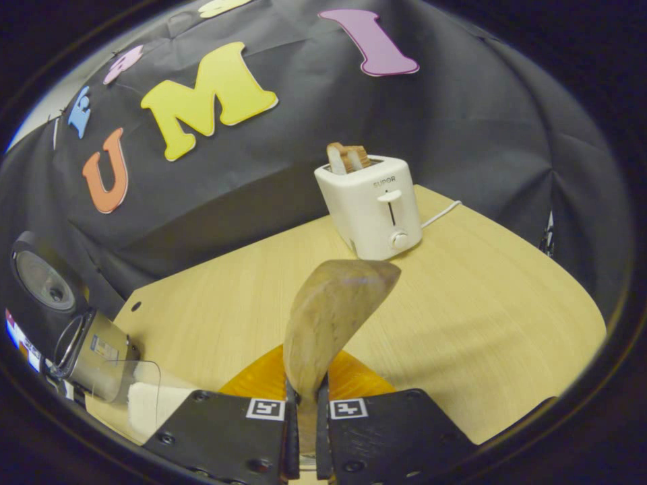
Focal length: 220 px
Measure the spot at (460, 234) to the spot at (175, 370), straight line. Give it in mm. About 566 mm.
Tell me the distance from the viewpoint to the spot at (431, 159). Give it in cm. About 49.2 cm.
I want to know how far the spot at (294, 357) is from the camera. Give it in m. About 0.081 m.
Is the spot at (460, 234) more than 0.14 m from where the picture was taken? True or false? True.
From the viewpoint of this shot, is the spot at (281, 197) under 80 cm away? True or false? True.
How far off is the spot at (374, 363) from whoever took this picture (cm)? About 20.2 cm.
